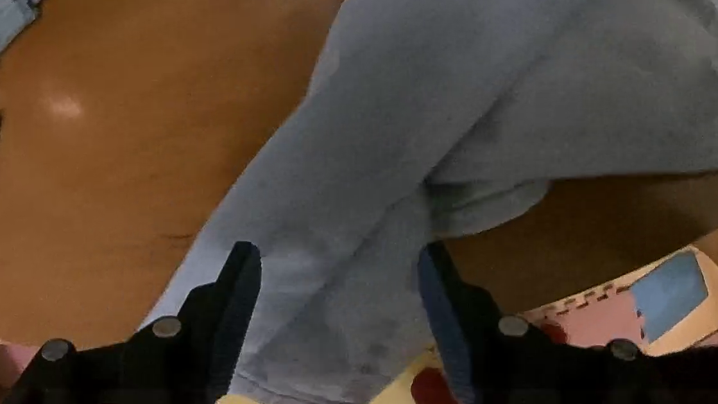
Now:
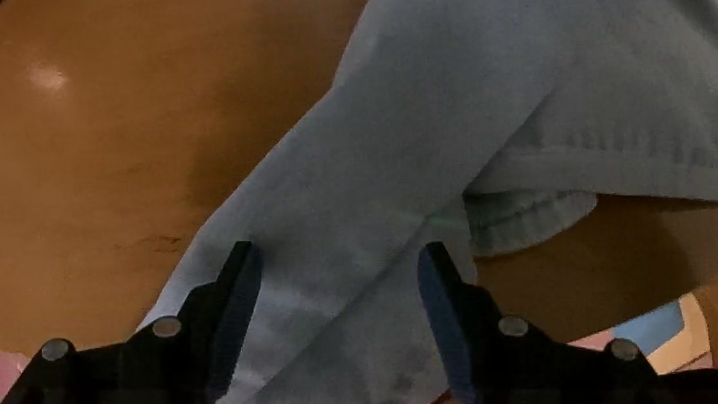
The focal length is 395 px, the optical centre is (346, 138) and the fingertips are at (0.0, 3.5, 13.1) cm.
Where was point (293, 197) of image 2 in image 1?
[281, 196]
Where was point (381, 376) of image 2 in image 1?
[358, 342]
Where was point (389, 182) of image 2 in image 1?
[357, 173]
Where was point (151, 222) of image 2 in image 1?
[164, 225]
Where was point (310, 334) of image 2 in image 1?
[296, 308]
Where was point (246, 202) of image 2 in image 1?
[241, 202]
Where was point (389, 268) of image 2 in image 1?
[362, 250]
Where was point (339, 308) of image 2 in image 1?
[320, 286]
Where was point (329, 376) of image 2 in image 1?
[314, 343]
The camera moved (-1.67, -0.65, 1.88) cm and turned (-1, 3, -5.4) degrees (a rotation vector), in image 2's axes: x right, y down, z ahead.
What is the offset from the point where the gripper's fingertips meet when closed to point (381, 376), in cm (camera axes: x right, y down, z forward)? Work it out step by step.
Same point in image 1: (358, 342)
Lens distortion: too large to triangulate
Depth ~ 12.5 cm
Right of the camera ~ 1.3 cm
Down from the camera ~ 8.6 cm
Offset = (right, down, depth) - fingertips = (1.3, 8.6, 12.5) - (0.0, 3.5, 13.1) = (1.3, 5.1, -0.6) cm
Between the fingers? no
